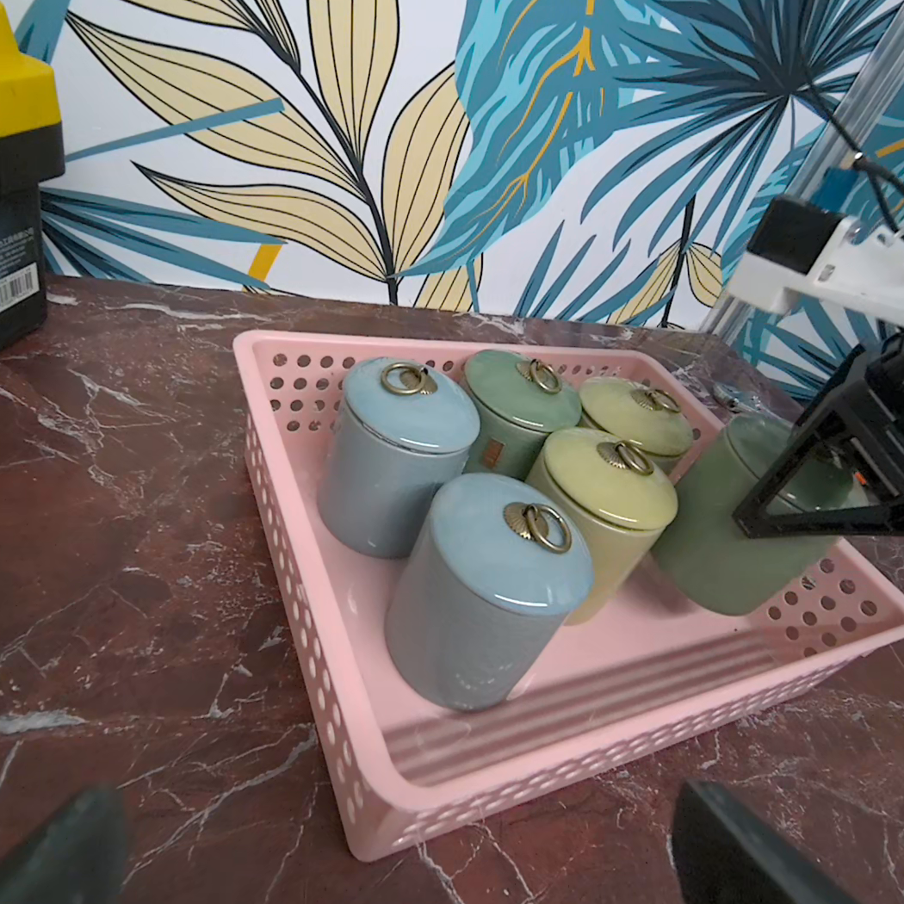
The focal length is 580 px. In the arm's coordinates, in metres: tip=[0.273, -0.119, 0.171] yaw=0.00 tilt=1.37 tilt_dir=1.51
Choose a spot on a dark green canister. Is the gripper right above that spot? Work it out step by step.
Dark green canister: pixel (712, 547)
Going straight down, the gripper lands: below the image
Gap right in the image ≈ 0.207 m
Gap up in the image ≈ 0.185 m
Image right, in the arm's axes = (cos(yaw), sin(yaw)) = (cos(0.00), sin(0.00)) = (1.000, 0.000)
Image up, in the arm's axes = (-sin(yaw), cos(yaw)) = (0.000, 1.000)
Move = gap right × image right + gap up × image up = 0.207 × (1.000, 0.000) + 0.185 × (0.000, 1.000) = (0.207, 0.185) m
Target = tip + move = (0.273, -0.119) + (0.207, 0.185) = (0.480, 0.066) m
Length of the move = √(0.207² + 0.185²) = 0.278 m
Lined up (within 0.02 m)? 0.278 ≥ 0.02, so no
